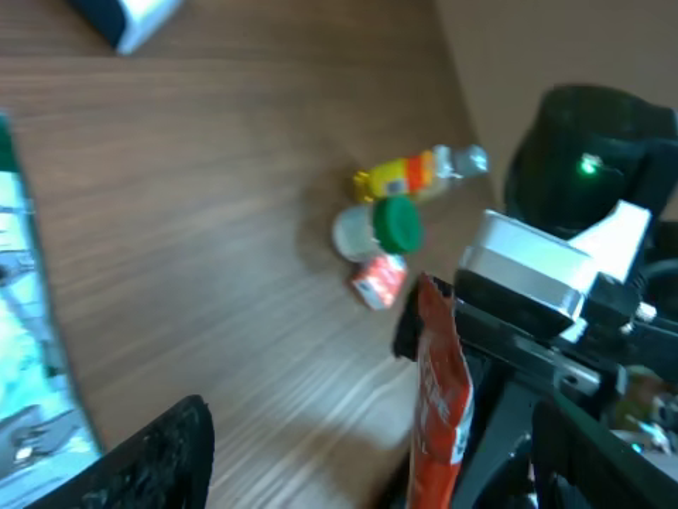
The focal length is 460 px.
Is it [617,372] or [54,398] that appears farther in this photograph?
[54,398]

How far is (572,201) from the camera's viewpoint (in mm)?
205

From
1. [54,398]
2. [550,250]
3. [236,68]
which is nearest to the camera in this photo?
[550,250]

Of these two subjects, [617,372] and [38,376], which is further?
[38,376]

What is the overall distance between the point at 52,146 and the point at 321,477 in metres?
0.372

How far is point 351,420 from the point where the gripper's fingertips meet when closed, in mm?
434

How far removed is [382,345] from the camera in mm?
565

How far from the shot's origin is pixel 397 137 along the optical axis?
67.6 cm

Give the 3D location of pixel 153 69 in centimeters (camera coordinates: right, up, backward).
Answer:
(-15.8, 15.8, -40.3)

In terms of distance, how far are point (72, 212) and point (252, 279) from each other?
15.7 centimetres

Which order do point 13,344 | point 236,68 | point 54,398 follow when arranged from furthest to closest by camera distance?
point 236,68 → point 54,398 → point 13,344

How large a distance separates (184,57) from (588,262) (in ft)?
1.329

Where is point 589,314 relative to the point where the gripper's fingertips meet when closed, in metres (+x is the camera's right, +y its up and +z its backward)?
(0.079, 0.014, -0.054)

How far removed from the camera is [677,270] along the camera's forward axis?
22.5cm

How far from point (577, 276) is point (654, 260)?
0.432 ft

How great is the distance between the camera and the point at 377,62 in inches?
26.44

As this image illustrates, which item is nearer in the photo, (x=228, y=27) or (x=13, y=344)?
(x=13, y=344)

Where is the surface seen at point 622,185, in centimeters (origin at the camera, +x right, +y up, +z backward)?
(12.6, 3.1, -19.4)

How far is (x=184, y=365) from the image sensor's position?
37.6 centimetres

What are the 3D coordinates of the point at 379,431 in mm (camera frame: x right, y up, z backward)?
(48, -209, -536)

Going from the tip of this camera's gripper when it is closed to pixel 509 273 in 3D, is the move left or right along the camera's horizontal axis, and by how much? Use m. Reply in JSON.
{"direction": "right", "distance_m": 0.048}

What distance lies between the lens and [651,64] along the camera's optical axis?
698 millimetres

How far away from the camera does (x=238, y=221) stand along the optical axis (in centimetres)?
43.9

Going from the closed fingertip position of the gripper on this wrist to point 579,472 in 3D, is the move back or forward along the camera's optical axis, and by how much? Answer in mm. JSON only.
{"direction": "back", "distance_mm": 25}

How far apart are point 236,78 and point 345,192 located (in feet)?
0.585

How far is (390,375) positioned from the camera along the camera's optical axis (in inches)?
22.41

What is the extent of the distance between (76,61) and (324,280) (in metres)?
0.294
